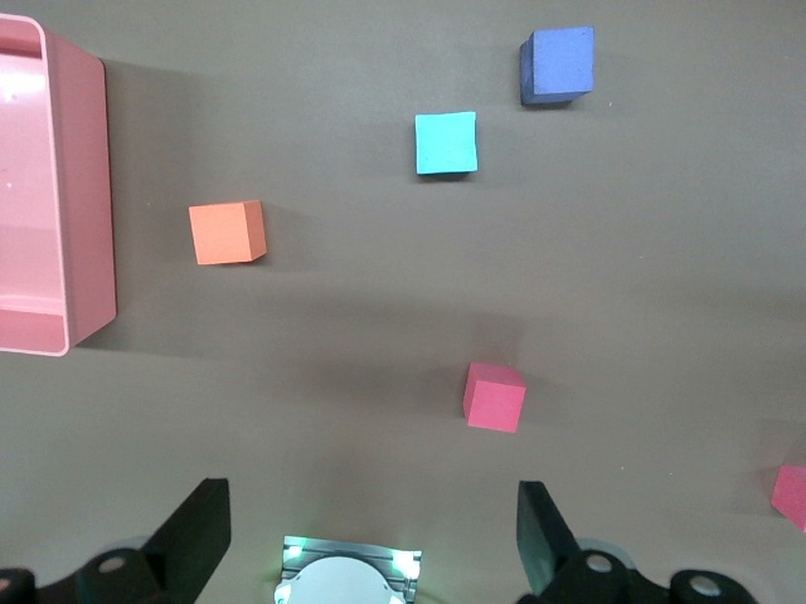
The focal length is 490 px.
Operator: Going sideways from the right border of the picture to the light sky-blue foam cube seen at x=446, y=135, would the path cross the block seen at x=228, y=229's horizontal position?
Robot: No
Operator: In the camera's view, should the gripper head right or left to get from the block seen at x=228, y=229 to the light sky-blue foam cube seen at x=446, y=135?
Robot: Right
